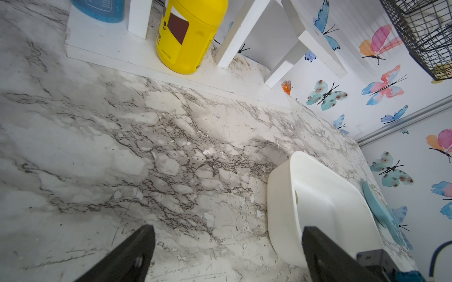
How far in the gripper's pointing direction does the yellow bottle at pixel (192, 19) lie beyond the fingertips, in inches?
about 6.9 inches
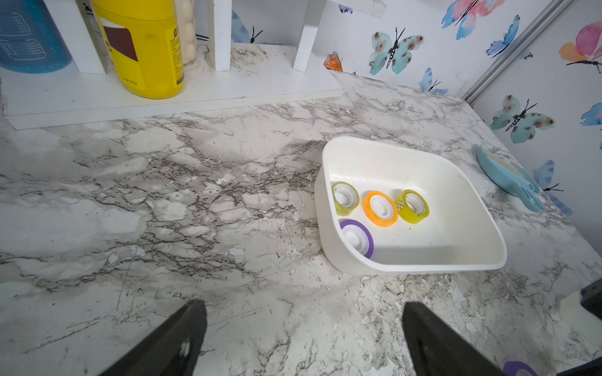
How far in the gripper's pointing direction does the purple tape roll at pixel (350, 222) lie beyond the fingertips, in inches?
about 6.5 inches
